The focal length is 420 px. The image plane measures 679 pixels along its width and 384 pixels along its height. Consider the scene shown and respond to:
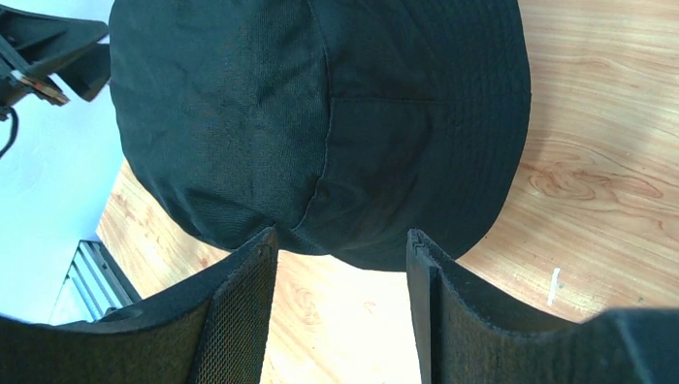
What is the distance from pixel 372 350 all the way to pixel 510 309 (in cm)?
30.9

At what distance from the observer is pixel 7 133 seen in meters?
0.678

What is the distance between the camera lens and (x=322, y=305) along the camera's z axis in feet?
1.344

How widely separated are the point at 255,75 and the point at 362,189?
6.5 cm

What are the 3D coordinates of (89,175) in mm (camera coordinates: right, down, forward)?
(-455, -31, 780)

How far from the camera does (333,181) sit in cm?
17.4

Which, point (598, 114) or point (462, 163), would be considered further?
point (598, 114)

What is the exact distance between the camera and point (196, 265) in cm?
55.8

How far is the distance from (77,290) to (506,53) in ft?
2.752

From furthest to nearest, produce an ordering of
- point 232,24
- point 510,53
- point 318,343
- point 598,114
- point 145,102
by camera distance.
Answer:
point 318,343 → point 598,114 → point 510,53 → point 145,102 → point 232,24

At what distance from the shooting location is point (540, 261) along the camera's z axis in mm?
290

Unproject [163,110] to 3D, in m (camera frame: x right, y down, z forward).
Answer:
(-0.078, -0.037, 0.190)

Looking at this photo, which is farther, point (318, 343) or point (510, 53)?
point (318, 343)

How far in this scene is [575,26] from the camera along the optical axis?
0.305 meters

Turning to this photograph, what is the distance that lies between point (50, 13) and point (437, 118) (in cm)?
70.5

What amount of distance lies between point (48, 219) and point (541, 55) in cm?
82.8

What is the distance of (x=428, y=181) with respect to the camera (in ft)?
0.738

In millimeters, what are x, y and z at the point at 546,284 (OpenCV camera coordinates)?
(146, 65, 285)

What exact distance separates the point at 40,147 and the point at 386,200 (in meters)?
0.732

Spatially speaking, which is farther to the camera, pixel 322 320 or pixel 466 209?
pixel 322 320

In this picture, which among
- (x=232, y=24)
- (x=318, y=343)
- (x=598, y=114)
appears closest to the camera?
(x=232, y=24)

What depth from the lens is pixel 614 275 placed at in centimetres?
26.0

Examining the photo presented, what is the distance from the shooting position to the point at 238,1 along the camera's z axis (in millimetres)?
161
